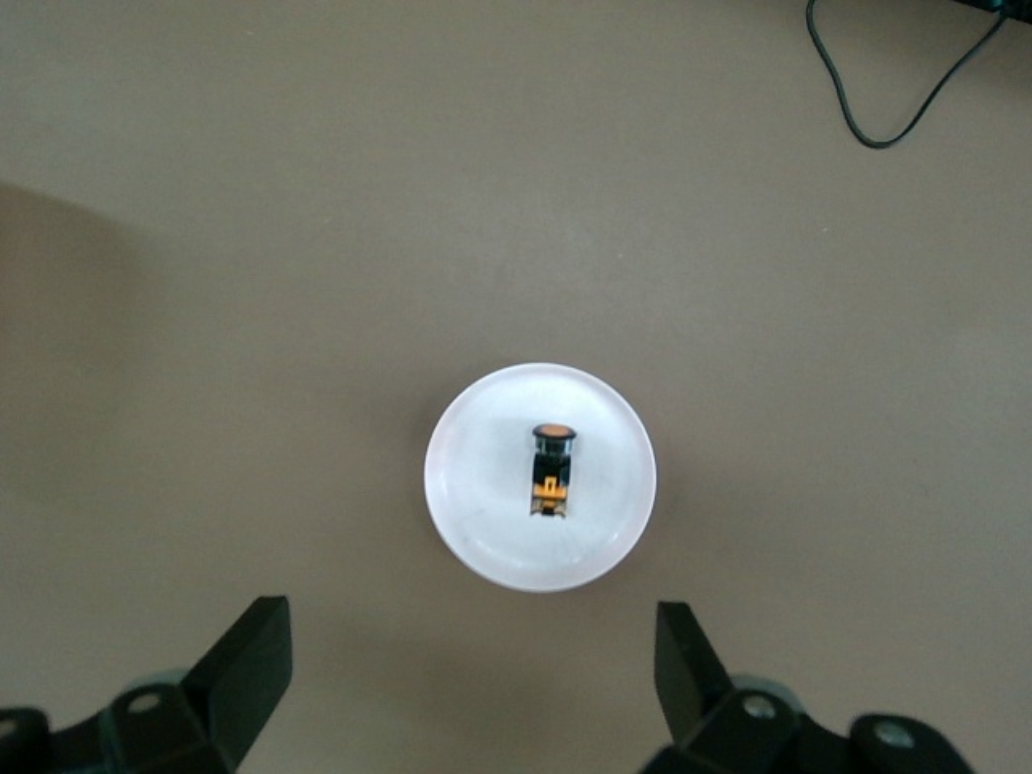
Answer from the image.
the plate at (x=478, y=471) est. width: 185 mm
